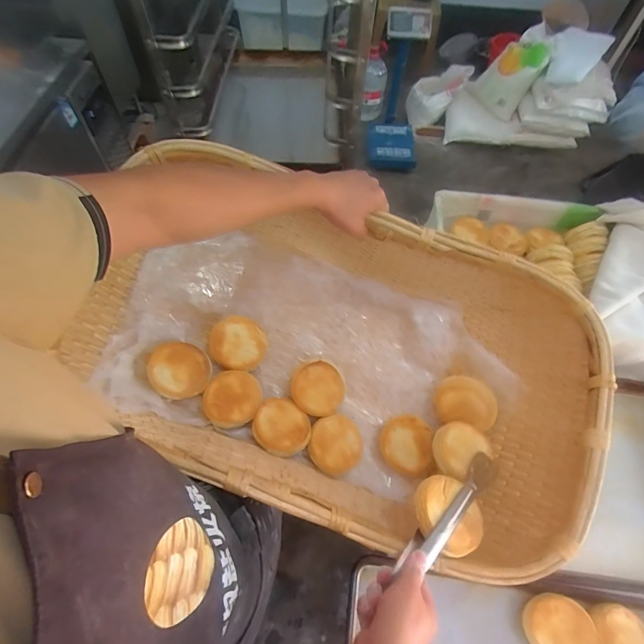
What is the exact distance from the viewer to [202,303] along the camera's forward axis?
2.200 ft

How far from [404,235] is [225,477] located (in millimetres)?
454

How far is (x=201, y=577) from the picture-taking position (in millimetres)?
324

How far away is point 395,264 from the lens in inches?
26.07

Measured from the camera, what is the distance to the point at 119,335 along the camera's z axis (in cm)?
57.9

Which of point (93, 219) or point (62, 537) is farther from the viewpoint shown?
point (93, 219)

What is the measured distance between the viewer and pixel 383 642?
1.094 feet

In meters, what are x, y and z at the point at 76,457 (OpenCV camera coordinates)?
(-0.167, 0.093, 0.241)

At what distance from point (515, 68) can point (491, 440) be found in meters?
2.525

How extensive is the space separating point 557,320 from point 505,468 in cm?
26.2

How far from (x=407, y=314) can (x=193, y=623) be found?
570 mm

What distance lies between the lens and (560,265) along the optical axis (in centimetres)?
89.0

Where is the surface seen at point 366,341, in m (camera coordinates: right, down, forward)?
(0.089, 0.040, 0.728)

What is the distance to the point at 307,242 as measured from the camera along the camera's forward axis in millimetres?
708

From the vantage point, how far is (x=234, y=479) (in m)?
0.484

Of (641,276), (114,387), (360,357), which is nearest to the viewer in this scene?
(114,387)

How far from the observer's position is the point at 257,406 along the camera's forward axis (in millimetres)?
630

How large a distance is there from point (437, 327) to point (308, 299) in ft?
0.849

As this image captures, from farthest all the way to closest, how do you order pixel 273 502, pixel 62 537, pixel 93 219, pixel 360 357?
pixel 360 357
pixel 273 502
pixel 93 219
pixel 62 537

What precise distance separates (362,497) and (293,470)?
136mm

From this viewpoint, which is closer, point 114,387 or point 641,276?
point 114,387

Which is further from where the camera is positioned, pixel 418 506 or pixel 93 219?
pixel 418 506

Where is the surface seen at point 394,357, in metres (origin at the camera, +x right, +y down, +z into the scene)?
(0.144, 0.072, 0.718)
